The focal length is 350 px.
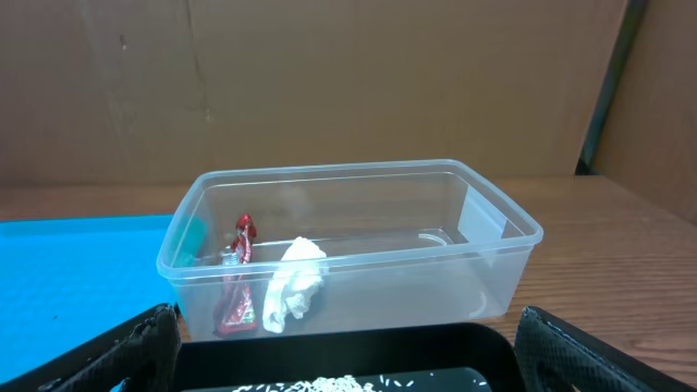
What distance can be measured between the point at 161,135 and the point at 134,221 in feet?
0.562

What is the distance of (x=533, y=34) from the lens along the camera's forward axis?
567 millimetres

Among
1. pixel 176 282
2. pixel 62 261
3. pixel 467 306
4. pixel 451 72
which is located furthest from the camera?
pixel 451 72

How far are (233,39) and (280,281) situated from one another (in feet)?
1.351

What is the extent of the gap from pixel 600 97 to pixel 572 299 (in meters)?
0.450

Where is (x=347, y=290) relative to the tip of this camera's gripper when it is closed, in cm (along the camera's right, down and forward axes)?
(0.2, 4.4, 19.6)

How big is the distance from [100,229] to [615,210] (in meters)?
0.762

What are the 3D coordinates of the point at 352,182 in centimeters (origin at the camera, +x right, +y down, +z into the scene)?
(0.9, -1.5, 44.1)

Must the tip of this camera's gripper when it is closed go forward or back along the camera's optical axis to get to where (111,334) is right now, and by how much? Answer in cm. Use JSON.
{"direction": "back", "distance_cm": 2.1}

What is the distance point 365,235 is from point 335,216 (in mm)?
50

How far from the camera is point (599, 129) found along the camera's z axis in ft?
2.173

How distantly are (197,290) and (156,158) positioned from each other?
1.367 feet

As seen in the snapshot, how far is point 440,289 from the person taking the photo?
1.014 feet

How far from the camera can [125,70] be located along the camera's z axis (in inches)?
21.02

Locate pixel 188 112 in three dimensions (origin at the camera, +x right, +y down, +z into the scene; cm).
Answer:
(-25.4, -13.3, 57.2)

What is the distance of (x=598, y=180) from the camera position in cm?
66.1

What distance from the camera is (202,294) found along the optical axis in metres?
0.271

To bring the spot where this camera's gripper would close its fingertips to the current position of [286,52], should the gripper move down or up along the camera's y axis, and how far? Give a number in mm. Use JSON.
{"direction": "up", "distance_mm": 254}

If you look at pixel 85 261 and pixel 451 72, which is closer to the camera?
pixel 85 261

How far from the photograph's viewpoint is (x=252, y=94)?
568 millimetres

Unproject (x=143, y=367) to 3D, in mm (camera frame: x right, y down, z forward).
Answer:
(-46, 39, 80)

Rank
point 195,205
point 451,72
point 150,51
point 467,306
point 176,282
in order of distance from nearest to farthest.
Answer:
point 176,282
point 467,306
point 195,205
point 150,51
point 451,72

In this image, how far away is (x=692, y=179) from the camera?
52.0 cm

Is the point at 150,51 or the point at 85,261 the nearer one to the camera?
the point at 85,261

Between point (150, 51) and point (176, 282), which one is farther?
point (150, 51)

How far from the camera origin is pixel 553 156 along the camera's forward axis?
66.7 cm

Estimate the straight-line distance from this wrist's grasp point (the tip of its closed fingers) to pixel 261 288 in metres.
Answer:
0.195
